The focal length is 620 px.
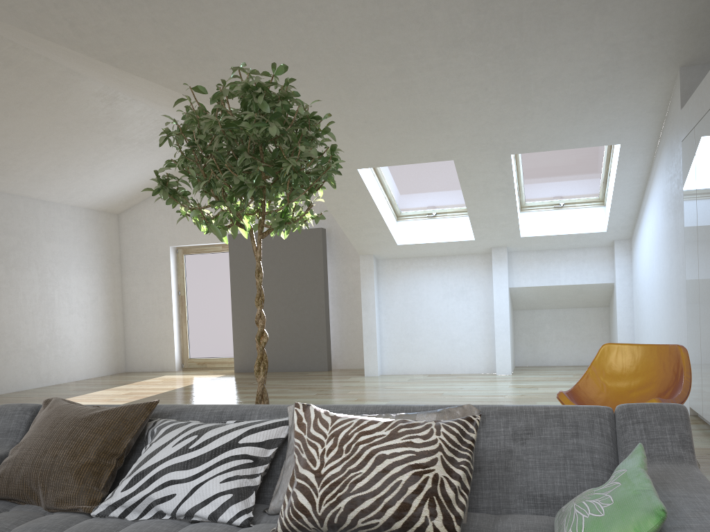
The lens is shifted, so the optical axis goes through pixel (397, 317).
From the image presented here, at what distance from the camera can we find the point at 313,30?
4.82 meters

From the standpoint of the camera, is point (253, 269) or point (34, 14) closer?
point (34, 14)

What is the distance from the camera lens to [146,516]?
1.85 m

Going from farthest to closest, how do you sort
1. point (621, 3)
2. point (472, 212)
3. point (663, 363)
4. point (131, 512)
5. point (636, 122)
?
point (472, 212)
point (636, 122)
point (621, 3)
point (663, 363)
point (131, 512)

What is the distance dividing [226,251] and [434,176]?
462 centimetres

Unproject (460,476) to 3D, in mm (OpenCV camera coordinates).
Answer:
(163, 414, 1593)

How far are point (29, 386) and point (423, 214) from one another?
6.13 metres

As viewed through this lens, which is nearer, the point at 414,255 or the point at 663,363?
the point at 663,363

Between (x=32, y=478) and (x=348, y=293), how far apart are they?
7.87 m

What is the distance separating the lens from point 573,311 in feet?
29.5

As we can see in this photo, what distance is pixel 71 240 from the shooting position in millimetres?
9691

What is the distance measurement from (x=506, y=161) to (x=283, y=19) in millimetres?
2666

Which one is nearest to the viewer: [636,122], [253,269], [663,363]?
[663,363]

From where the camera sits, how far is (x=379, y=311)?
8.82 meters

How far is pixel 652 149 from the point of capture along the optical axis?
6.05 metres

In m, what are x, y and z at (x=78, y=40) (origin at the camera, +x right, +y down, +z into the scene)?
(-2.62, -2.27, 5.05)

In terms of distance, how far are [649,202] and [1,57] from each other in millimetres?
6719

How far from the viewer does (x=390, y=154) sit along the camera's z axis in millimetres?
6356

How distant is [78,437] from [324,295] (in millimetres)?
7587

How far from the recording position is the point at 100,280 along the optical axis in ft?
33.8

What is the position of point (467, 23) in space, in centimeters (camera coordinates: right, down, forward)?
(53, -224, 468)

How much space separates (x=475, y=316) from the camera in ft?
27.9

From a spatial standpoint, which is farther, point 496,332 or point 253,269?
point 253,269
